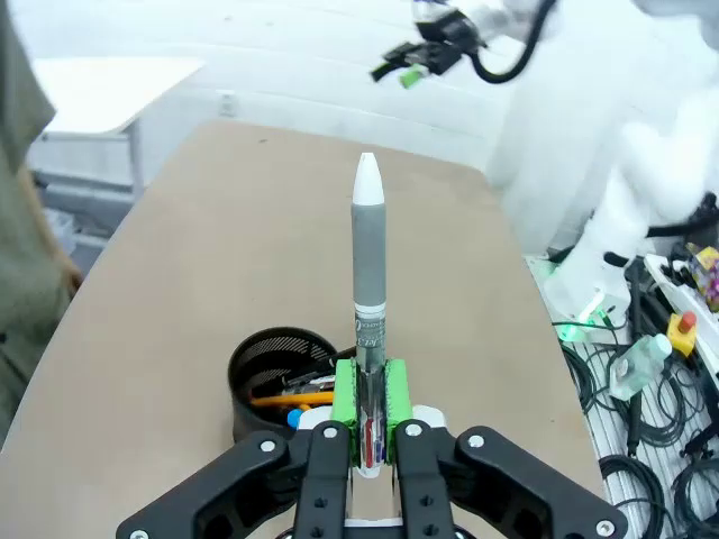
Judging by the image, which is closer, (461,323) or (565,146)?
(461,323)

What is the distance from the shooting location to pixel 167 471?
0.922 ft

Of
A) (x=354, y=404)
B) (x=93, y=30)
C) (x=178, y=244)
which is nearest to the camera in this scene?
(x=354, y=404)

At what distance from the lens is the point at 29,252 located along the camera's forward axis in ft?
1.354

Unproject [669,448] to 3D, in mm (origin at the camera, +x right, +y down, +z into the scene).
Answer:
(576, 323, 547)

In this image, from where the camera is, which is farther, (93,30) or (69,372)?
(93,30)

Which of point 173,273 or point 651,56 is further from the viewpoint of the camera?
point 651,56

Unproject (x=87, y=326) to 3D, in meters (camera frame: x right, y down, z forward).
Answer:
(-0.282, 0.054, 0.356)

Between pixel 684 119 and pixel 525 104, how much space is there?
1245 mm

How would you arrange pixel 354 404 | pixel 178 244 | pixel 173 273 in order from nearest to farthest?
pixel 354 404, pixel 173 273, pixel 178 244

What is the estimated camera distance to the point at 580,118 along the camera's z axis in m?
1.589

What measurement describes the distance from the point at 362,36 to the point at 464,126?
589 millimetres

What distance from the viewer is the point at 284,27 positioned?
1.413 m

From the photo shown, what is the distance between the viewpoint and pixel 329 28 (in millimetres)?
1419

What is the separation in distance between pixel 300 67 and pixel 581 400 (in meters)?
1.552

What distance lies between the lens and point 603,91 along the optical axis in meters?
1.489

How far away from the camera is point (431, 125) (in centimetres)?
168.0

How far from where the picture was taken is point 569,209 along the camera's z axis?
193.0 centimetres

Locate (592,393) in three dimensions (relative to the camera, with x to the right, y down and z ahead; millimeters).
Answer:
(403, 205, 602)

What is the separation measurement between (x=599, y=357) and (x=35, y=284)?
94.8 cm

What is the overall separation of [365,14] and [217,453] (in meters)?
1.596

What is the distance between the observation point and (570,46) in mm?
1374

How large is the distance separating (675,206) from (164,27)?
1853 mm
